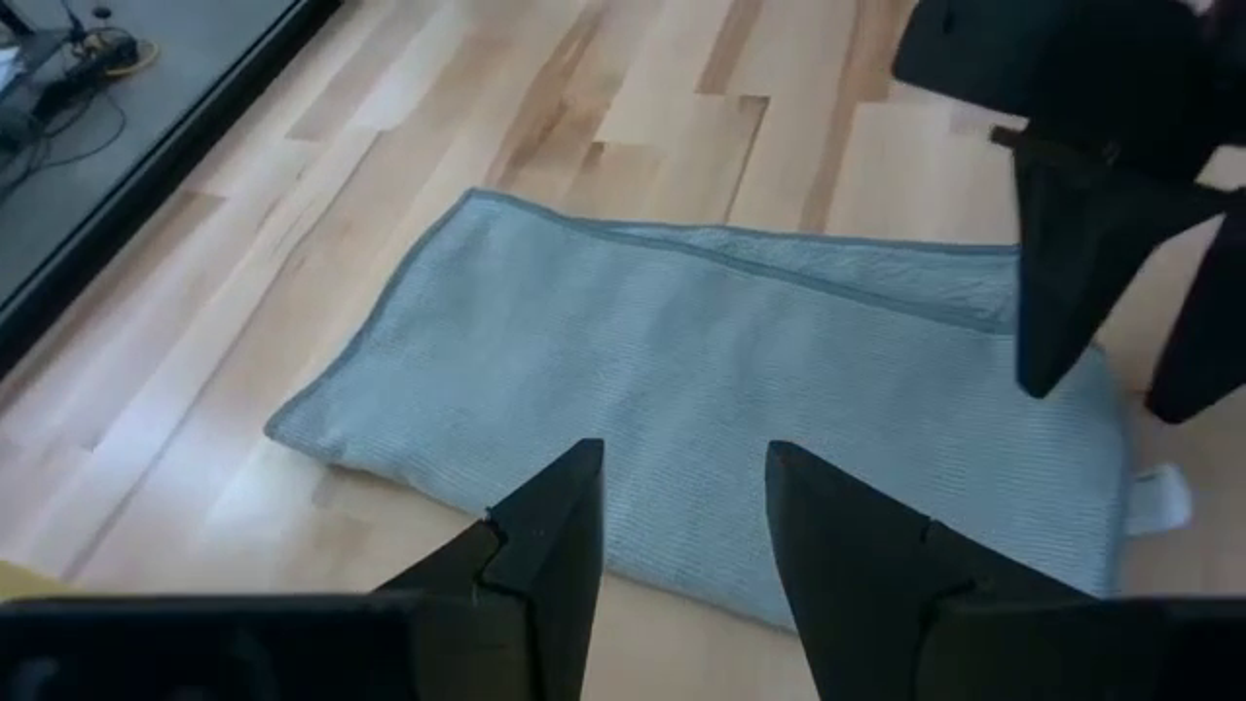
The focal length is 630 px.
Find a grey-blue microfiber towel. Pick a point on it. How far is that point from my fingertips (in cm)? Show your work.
Where the fingertips would meet: pixel (686, 466), depth ≈ 11.0 cm
Grey-blue microfiber towel: pixel (686, 341), depth ≈ 26.4 cm
Forward = object depth − fingertip depth = 26.4 − 11.0 = 15.4 cm
Right of the fingertips ≈ 1.4 cm
Down from the fingertips ≈ -2.5 cm
Total distance = √(forward² + right² + down²) = √(15.4² + 1.4² + (-2.5)²) = 15.7 cm
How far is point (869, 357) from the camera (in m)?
0.243
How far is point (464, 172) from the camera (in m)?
0.353
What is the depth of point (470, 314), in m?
0.296
